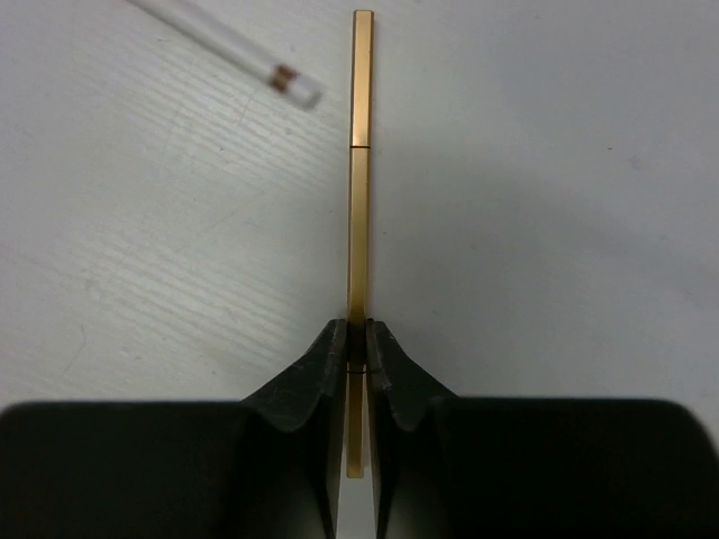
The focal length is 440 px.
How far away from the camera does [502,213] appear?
0.145 meters

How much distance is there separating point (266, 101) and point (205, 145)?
0.024 metres

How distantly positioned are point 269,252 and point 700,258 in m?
0.146

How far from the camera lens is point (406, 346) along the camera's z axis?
0.496 ft

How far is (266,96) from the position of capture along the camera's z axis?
0.136m

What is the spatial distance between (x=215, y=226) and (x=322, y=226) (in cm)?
3.5

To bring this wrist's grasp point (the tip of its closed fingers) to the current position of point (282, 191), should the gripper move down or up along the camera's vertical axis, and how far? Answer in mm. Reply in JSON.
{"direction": "up", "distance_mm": 45}

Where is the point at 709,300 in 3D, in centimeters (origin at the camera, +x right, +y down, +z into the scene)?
(12.3, 1.1, 15.2)

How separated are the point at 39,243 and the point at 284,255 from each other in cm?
7.9

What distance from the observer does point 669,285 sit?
15.1cm

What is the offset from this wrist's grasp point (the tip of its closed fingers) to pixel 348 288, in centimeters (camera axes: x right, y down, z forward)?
(-0.2, -1.4, -0.2)

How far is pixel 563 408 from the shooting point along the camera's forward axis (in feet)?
0.110

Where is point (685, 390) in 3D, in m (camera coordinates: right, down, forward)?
(0.119, 0.044, 0.157)

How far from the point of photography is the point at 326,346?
0.117 meters

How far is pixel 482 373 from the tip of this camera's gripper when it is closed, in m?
0.047

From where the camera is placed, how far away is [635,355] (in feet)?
0.507

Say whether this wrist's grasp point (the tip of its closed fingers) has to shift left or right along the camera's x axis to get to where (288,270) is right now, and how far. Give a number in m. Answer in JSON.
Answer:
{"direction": "left", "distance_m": 0.022}

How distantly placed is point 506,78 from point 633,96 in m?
0.042

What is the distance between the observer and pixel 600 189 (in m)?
0.144

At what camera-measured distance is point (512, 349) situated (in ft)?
0.501

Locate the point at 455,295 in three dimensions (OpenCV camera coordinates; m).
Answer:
(0.034, 0.009, 0.149)

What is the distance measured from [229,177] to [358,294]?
5.6cm
